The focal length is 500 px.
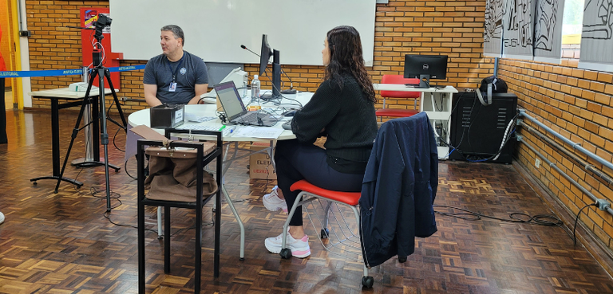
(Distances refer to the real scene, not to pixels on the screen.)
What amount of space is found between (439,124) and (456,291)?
3.32 m

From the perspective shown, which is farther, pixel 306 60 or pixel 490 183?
pixel 306 60

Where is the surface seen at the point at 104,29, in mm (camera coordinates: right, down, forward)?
(-2909, -1693, 7270)

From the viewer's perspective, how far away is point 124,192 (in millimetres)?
3781

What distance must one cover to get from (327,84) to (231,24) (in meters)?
4.71

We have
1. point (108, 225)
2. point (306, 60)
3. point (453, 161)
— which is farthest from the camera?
point (306, 60)

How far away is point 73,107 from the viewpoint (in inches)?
300

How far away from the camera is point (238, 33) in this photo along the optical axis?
6.79 m

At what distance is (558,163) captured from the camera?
3719mm

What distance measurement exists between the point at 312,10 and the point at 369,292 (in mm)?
4941

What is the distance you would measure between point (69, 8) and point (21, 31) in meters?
0.91

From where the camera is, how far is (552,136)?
12.8 feet

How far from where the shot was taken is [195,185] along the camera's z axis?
2152mm

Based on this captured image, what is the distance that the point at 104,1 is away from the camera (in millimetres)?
7156

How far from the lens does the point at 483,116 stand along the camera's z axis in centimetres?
502

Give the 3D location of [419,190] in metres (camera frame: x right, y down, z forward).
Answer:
(0.53, 0.20, 2.35)

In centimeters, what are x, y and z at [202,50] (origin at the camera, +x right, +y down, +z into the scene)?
(-143, -133, 693)

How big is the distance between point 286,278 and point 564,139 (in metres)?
2.31

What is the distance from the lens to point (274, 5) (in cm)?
666

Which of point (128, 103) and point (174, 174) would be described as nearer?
point (174, 174)

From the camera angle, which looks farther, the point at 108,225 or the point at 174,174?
the point at 108,225

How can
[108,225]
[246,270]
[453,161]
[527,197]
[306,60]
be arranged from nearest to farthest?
[246,270]
[108,225]
[527,197]
[453,161]
[306,60]

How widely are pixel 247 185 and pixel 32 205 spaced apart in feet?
5.03
